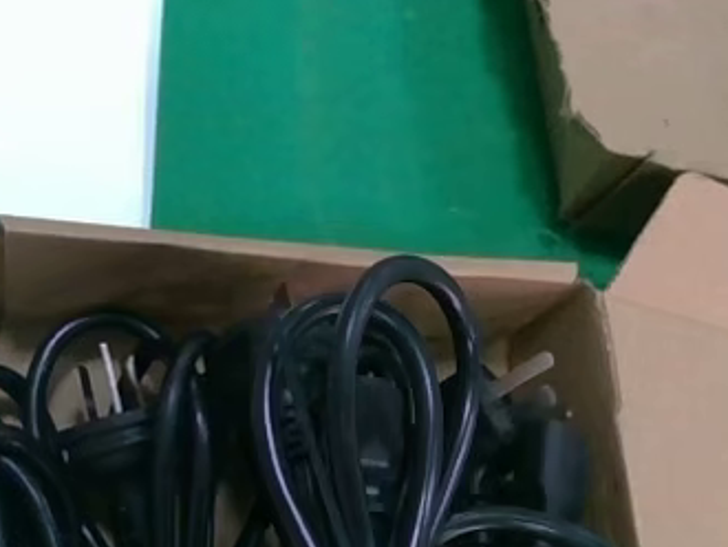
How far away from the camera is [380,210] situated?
334 millimetres

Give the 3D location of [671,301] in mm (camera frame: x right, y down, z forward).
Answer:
(103, 10, 298)

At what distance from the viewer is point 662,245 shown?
0.967 ft

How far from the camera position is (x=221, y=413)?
0.753ft

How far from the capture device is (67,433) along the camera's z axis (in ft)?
0.746

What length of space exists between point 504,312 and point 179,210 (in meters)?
0.118

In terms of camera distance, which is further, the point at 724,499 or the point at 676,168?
the point at 676,168

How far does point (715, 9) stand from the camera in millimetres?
460

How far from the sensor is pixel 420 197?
0.344 metres

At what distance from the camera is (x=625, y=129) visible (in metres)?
0.398

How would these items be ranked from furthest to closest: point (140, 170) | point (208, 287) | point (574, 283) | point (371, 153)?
point (371, 153) > point (140, 170) > point (574, 283) > point (208, 287)

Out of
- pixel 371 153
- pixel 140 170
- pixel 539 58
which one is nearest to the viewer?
pixel 140 170

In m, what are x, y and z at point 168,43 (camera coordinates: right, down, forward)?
(-0.075, -0.089, 0.334)

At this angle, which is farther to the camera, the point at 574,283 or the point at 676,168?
the point at 676,168

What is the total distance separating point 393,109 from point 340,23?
0.045m

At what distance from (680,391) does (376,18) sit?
0.652 ft

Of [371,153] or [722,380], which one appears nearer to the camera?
[722,380]

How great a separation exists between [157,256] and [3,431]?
0.062 metres

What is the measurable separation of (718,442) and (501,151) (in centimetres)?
14.6

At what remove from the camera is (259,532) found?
0.250 meters

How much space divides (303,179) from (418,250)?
0.051 m

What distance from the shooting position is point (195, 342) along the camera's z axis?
237 mm

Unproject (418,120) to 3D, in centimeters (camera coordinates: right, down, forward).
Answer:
(2.2, -6.2, 36.0)
